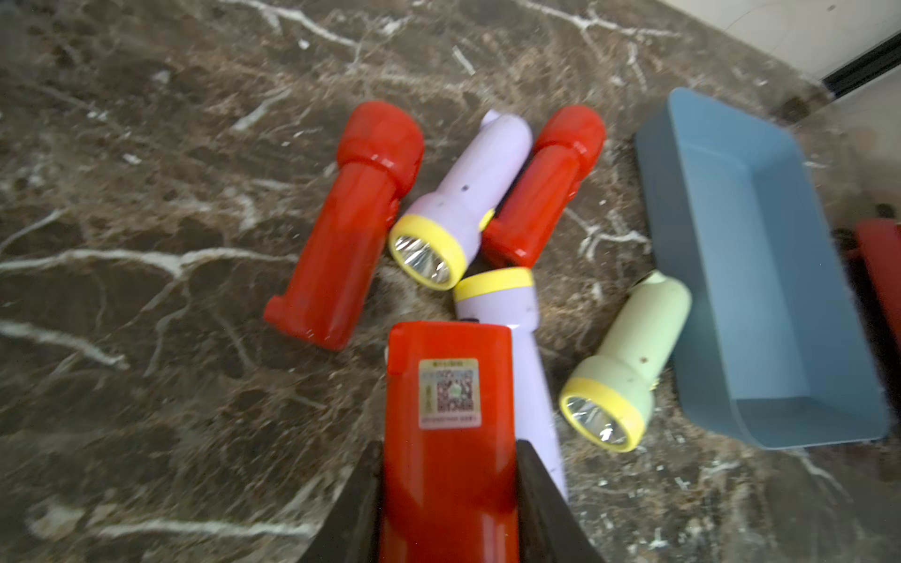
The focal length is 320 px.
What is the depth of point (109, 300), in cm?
14.5
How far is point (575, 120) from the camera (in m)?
0.218
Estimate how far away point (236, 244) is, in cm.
16.8
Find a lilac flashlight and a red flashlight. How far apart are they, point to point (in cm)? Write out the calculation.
Lilac flashlight: pixel (436, 235), depth ≈ 15.7 cm
Red flashlight: pixel (317, 309), depth ≈ 14.3 cm
Difference across the image ≈ 6.3 cm
Depth difference = 15.7 - 14.3 = 1.4 cm
Distance = √(difference across the image² + depth difference²) = √(6.3² + 1.4²) = 6.5 cm
